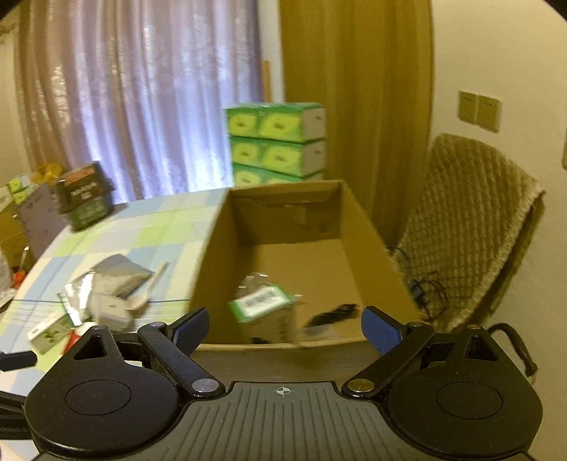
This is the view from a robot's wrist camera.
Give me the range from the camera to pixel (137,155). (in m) 1.43
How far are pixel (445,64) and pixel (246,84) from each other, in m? 1.09
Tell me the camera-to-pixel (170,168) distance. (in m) 1.54
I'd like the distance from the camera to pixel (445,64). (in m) 0.56
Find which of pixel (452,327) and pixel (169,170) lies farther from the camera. pixel (169,170)
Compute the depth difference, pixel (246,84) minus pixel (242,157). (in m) 0.61
